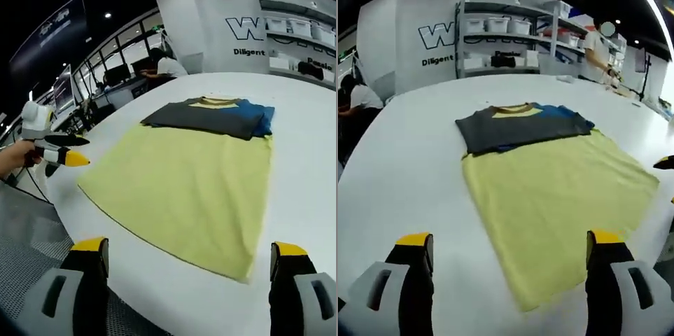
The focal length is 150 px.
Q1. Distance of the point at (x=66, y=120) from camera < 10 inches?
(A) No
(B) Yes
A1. (A) No

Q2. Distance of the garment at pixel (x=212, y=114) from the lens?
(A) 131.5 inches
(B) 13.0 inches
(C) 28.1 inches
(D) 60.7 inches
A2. (B) 13.0 inches

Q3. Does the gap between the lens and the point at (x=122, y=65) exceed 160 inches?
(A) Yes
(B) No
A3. (B) No

